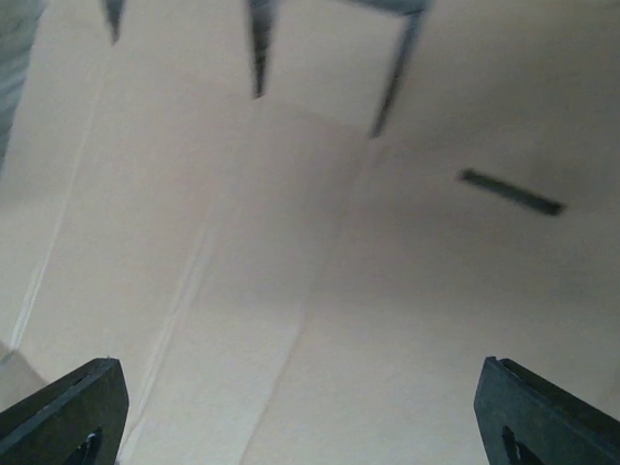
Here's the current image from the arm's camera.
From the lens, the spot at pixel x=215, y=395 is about 0.18 m away.
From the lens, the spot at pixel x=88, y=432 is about 0.08 m away.
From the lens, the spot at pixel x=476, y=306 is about 0.14 m away.
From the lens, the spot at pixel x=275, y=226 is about 0.17 m away.
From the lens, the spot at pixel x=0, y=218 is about 0.24 m away.
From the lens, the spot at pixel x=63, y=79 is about 0.22 m away.
